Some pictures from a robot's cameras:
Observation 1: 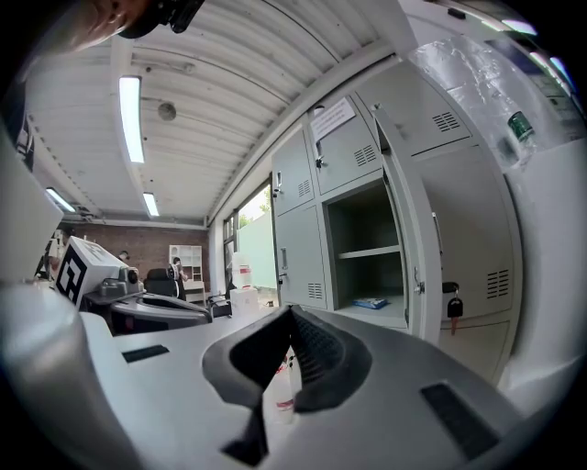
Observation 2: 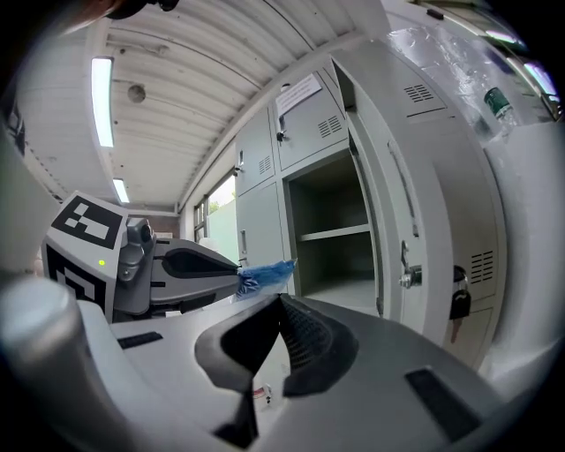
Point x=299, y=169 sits 0.4 m from the camera.
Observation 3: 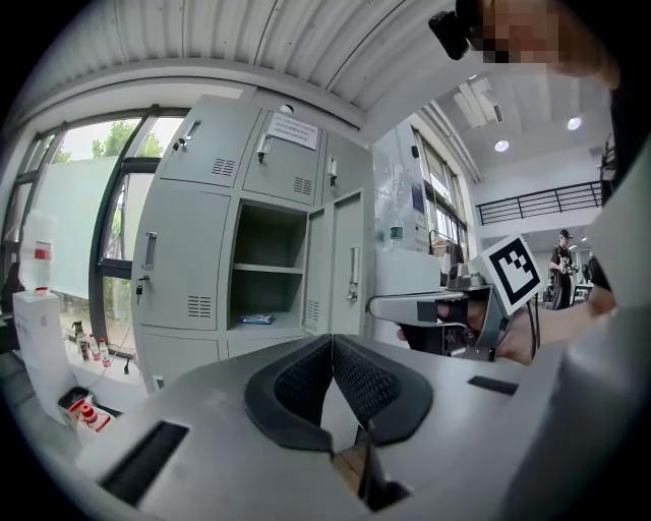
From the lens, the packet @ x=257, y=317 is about 0.5 m away.
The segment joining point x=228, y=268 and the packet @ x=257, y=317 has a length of 0.2 m.
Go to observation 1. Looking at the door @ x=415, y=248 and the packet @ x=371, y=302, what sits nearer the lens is the door.
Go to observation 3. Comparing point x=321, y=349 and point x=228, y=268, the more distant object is point x=228, y=268.
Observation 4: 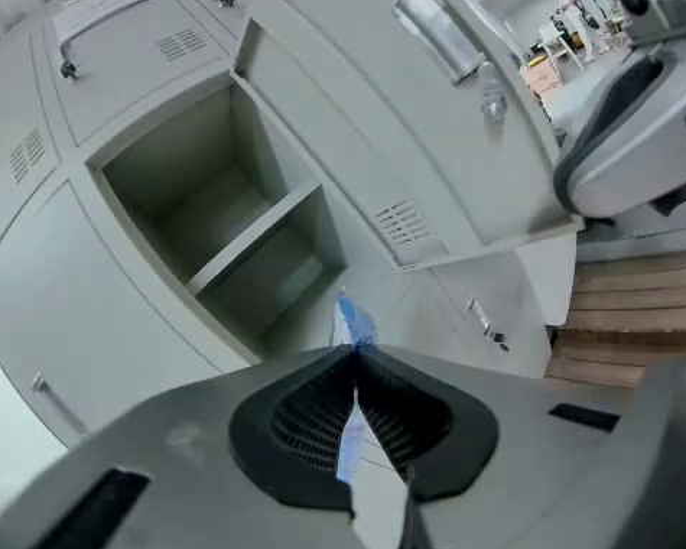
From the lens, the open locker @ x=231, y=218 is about 0.6 m away.
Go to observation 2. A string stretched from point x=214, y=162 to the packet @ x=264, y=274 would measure 2.4 m.
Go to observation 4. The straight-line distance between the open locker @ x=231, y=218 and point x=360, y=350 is 0.6 m.
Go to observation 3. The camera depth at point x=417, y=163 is 2.0 m.
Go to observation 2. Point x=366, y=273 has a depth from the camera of 0.6 m.
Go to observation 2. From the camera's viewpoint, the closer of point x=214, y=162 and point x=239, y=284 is point x=239, y=284.
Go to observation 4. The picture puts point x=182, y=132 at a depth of 0.3 m.
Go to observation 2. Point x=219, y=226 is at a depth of 2.4 m.
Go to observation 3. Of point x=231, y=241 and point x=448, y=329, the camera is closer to point x=448, y=329.
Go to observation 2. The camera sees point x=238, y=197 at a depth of 0.6 m.
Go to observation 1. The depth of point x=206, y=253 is 3.8 m.
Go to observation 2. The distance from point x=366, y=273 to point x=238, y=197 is 0.7 m.
